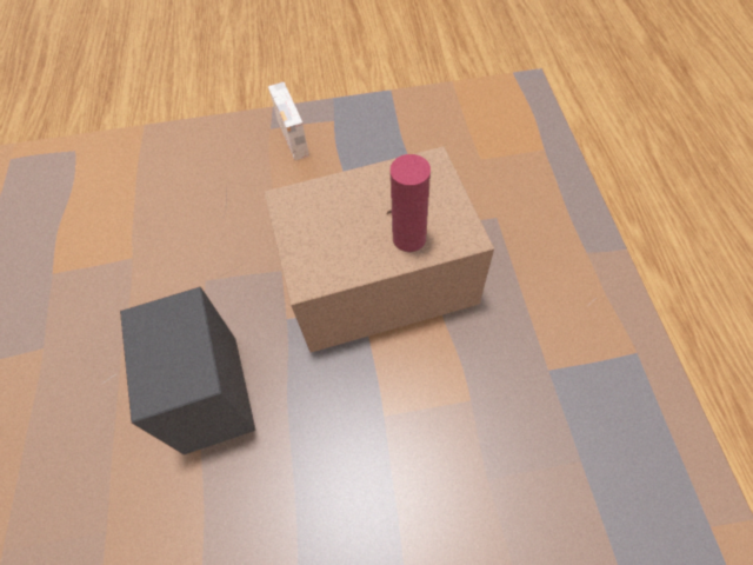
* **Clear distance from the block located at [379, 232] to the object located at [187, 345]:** 5 cm
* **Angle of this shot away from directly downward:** 30 degrees
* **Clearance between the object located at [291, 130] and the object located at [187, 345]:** 17 cm
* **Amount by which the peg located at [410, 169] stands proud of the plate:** 6 cm
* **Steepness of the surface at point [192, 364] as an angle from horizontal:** 0 degrees
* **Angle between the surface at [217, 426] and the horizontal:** 90 degrees
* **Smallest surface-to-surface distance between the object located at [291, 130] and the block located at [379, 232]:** 9 cm
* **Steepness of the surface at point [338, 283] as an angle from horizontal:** 0 degrees
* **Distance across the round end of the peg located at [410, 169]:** 2 cm
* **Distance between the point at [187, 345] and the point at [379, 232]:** 13 cm
